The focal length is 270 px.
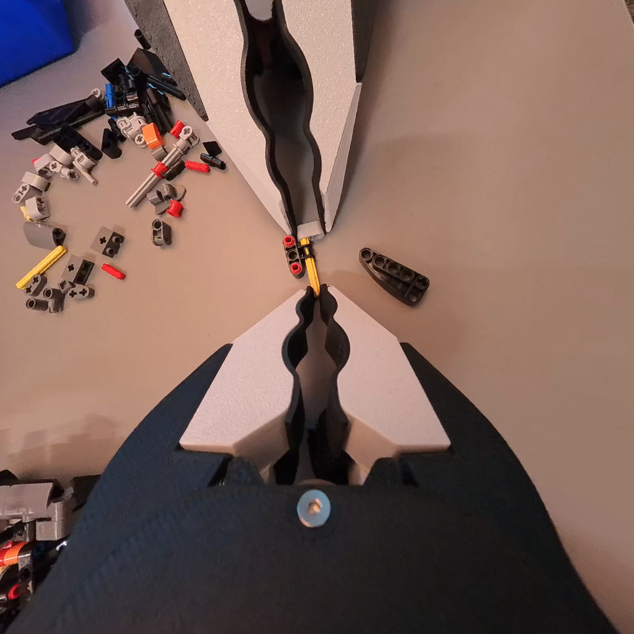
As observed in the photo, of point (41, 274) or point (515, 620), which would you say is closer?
point (515, 620)

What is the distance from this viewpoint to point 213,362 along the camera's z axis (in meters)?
0.09

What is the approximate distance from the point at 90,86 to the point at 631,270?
352 millimetres

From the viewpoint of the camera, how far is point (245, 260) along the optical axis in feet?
0.54

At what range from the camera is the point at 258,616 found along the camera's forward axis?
0.04m

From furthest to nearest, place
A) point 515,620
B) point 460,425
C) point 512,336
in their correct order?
point 512,336 → point 460,425 → point 515,620

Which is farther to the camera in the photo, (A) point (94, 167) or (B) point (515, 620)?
(A) point (94, 167)

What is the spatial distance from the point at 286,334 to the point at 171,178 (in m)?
0.15

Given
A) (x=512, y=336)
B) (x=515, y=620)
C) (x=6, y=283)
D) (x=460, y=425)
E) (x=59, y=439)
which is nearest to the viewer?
(x=515, y=620)

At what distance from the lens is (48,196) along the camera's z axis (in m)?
0.19

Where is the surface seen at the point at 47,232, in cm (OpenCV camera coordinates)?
(-17.3, -5.4, 17.6)

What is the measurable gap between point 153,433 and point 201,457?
0.01m

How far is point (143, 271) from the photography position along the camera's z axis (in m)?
0.17

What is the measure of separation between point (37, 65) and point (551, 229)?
362 millimetres

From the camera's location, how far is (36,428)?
168mm

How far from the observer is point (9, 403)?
173 millimetres

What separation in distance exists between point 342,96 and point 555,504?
0.662 ft

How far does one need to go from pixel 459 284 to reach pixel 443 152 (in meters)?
0.08

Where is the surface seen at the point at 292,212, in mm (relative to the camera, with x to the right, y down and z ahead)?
(-13, -56, 148)

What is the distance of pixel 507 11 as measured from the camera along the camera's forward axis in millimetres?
159

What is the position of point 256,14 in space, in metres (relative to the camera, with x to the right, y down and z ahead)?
(-0.040, -0.203, 0.184)

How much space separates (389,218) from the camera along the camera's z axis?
0.15m
